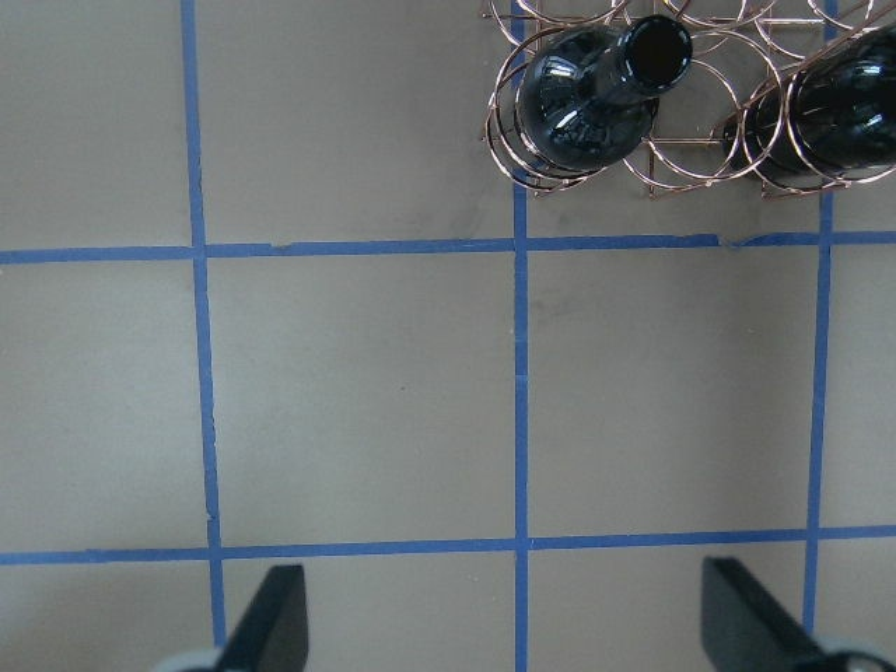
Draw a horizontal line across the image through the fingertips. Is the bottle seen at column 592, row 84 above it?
Yes.

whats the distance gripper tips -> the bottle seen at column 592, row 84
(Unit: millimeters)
225 mm.

